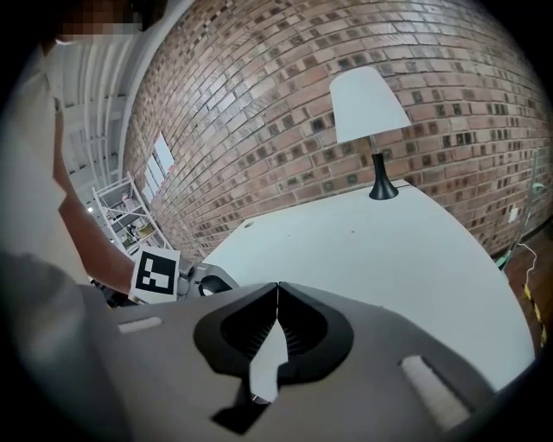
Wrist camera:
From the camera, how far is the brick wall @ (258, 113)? 46.0cm
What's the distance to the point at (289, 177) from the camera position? 56.4cm
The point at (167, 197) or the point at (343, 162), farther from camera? The point at (167, 197)
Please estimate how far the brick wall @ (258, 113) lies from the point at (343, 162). 40.7cm
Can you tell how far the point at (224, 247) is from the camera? 54.7cm
